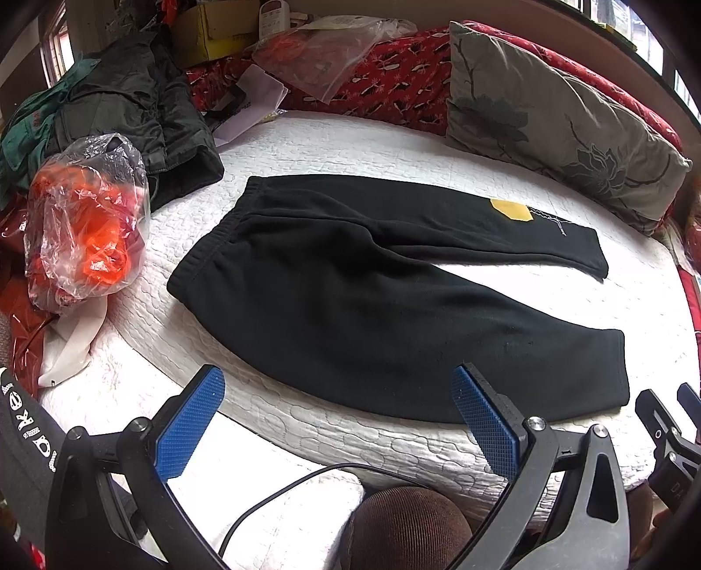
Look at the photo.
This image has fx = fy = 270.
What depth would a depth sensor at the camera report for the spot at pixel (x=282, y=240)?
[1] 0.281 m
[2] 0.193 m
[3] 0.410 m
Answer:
[1]
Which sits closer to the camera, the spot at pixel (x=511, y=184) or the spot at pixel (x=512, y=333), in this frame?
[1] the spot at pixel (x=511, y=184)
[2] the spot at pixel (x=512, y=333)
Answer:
[2]
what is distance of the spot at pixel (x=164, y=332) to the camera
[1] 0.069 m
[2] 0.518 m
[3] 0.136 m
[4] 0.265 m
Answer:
[4]
